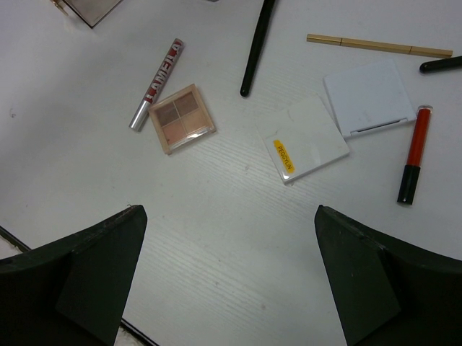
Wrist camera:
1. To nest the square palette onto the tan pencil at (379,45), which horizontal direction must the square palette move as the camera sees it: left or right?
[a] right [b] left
[a]
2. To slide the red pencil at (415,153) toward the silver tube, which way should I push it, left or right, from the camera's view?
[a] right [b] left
[b]
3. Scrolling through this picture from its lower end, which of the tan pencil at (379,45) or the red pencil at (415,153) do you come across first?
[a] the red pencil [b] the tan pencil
[a]
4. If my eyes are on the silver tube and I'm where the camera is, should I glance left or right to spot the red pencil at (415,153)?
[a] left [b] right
[b]
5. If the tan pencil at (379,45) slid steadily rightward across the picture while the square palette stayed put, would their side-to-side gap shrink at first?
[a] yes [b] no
[b]
